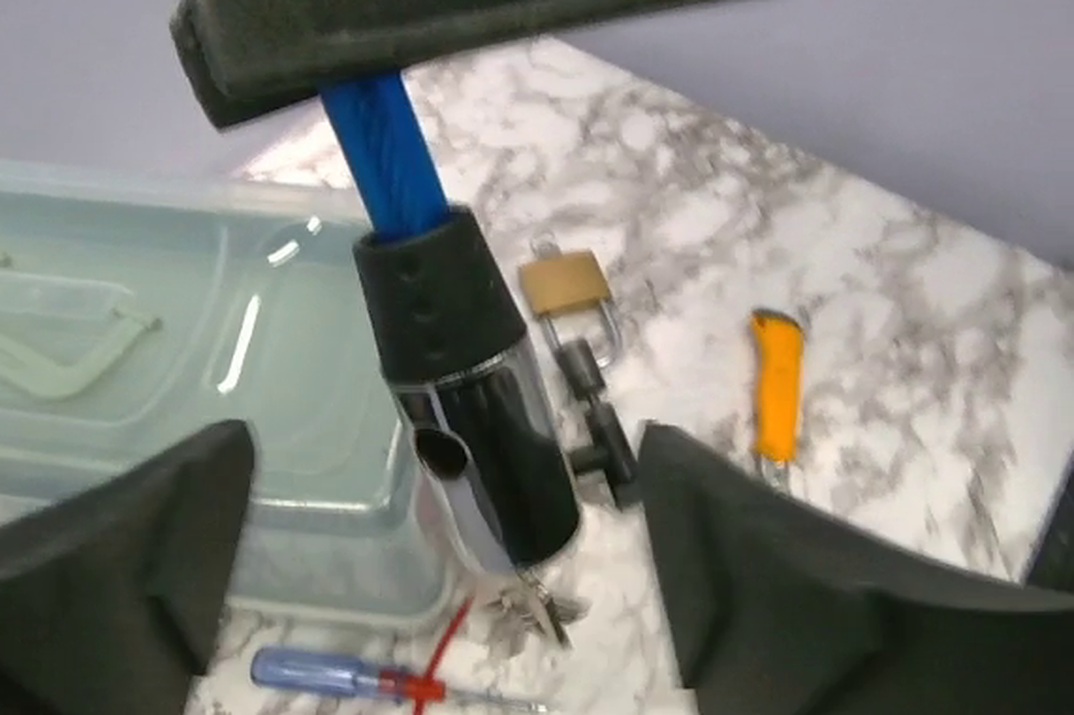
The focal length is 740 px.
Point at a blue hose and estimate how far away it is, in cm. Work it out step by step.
Location: (369, 110)
Opposite edges: (358, 82), (416, 235)
Span in pixels = sqrt((416 - 358)^2 + (235 - 82)^2) = 164 px
Physical span: about 2.3 cm
Depth = focal length * physical span / span in pixels = 740 * 2.3 / 164 = 10.4 cm
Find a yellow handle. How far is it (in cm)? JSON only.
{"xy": [779, 335], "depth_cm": 56.8}
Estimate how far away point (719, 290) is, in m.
0.620
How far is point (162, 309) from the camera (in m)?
0.359
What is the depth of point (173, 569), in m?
0.110
